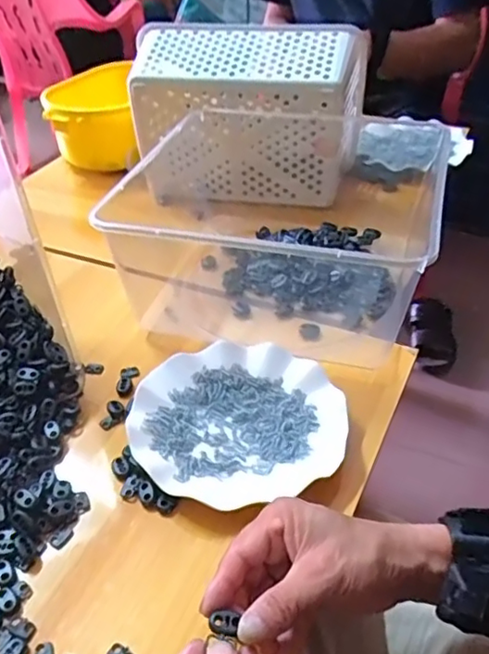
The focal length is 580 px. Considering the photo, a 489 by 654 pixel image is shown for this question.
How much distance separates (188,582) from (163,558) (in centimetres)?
2.6

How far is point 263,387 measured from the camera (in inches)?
21.29

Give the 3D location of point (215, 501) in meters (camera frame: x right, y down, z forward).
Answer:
(-0.022, 0.134, 0.436)

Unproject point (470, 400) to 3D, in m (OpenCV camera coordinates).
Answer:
(0.469, 0.155, 1.225)

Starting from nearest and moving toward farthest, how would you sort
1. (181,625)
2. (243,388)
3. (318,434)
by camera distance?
(181,625), (318,434), (243,388)

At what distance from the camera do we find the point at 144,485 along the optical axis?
1.507 ft

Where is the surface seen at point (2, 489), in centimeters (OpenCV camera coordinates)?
(-19.4, 13.0, 45.1)

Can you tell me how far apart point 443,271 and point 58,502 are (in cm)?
145.1

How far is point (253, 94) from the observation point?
73.6 centimetres

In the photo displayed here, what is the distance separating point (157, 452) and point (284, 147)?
18.38 inches

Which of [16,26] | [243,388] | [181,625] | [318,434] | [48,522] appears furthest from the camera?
[16,26]

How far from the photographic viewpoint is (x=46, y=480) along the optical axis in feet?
1.523

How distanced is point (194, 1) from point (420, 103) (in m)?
0.703

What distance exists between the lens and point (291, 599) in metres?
0.328

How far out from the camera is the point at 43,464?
0.476 meters

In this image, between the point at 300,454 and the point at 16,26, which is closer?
the point at 300,454

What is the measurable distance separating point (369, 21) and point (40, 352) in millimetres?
1059

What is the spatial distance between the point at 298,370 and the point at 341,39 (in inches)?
17.02

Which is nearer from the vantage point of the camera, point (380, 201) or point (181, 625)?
point (181, 625)

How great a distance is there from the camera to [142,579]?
399 mm

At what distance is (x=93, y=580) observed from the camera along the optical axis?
402 millimetres

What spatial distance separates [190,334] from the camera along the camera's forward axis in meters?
0.606

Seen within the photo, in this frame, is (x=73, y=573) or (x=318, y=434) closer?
(x=73, y=573)
